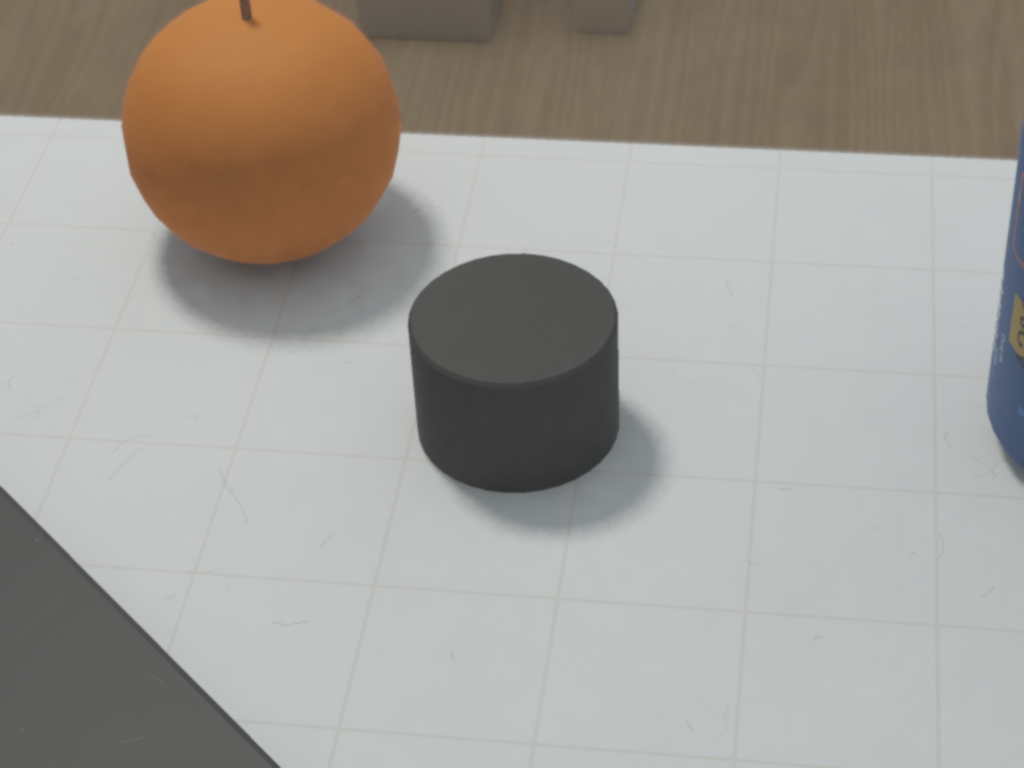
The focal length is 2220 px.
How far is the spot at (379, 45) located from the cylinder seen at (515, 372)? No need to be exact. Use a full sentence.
The estimated distance from the cylinder seen at (515, 372) to the spot at (379, 45) is 1625 mm.
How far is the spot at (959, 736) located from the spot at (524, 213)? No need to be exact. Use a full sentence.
The estimated distance from the spot at (524, 213) to the spot at (959, 736) is 190 mm.
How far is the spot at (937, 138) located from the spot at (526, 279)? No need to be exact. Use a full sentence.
The estimated distance from the spot at (526, 279) to the spot at (937, 138) is 1478 mm.
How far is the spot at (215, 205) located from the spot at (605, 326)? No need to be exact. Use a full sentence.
The estimated distance from the spot at (605, 326) to the spot at (215, 205) is 100 mm.
